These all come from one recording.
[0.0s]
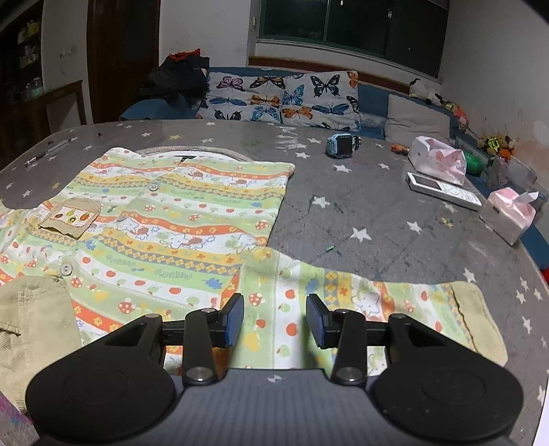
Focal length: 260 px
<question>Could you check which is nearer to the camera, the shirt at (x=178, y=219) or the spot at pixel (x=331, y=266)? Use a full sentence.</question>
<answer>Checking the shirt at (x=178, y=219) against the spot at pixel (x=331, y=266), the one with less depth is the spot at pixel (x=331, y=266).</answer>
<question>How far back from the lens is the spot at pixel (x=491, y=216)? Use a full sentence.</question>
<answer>The camera is separated from the spot at pixel (x=491, y=216) by 0.313 metres.</answer>
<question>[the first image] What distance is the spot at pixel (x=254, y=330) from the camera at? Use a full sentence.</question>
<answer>Relative to the camera, the spot at pixel (x=254, y=330) sits at a depth of 0.171 metres.</answer>
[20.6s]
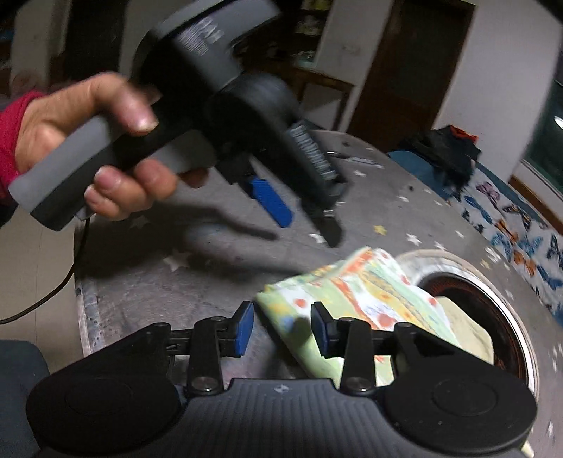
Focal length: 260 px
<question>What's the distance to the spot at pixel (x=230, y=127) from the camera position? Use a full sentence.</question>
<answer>The estimated depth of the spot at pixel (x=230, y=127) from the camera is 0.117 metres.</answer>
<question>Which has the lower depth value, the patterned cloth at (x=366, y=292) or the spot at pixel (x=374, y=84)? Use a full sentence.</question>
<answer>Of the patterned cloth at (x=366, y=292) and the spot at pixel (x=374, y=84), the shallower in depth is the patterned cloth at (x=366, y=292).</answer>
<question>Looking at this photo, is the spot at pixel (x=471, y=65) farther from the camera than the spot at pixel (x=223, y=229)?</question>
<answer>yes</answer>
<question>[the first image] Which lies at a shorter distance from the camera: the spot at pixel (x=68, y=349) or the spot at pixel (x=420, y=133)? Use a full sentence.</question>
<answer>Looking at the spot at pixel (x=68, y=349) and the spot at pixel (x=420, y=133), what sits nearer the lens is the spot at pixel (x=68, y=349).</answer>
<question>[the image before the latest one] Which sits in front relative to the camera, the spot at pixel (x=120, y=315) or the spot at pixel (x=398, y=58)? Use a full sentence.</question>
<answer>For the spot at pixel (x=120, y=315) versus the spot at pixel (x=398, y=58), closer to the camera is the spot at pixel (x=120, y=315).</answer>
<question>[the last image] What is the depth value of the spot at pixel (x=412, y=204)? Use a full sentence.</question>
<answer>The camera depth at the spot at pixel (x=412, y=204) is 0.454 metres.</answer>
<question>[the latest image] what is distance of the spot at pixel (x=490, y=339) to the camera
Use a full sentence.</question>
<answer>The spot at pixel (x=490, y=339) appears at a camera distance of 0.233 metres.</answer>
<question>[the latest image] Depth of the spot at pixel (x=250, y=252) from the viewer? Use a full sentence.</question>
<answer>The estimated depth of the spot at pixel (x=250, y=252) from the camera is 0.245 metres.</answer>
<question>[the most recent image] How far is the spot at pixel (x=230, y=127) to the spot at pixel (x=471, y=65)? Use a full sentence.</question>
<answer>The distance separating the spot at pixel (x=230, y=127) and the spot at pixel (x=471, y=65) is roughly 2.382 metres.</answer>
